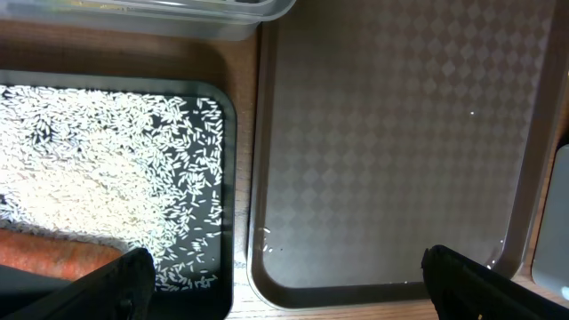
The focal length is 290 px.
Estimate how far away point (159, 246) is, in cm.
23.9
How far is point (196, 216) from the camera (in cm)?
24.2
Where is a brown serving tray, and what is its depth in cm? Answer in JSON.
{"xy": [412, 85], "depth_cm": 26.3}
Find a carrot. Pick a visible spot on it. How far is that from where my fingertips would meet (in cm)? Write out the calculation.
Where the fingertips would meet: pixel (283, 262), depth ~ 9.5 cm
Carrot: pixel (54, 258), depth ~ 20.6 cm
Ahead = object depth - fingertip depth = 20.6 - 9.5 = 11.1 cm
Right of the fingertips ~ -16.6 cm
Down from the fingertips ~ 3.7 cm
Distance = sqrt(ahead**2 + right**2 + down**2) = sqrt(11.1**2 + (-16.6)**2 + 3.7**2) = 20.3 cm
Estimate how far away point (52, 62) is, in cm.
20.3
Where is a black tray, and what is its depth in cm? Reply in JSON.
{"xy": [198, 305], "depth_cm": 24.6}
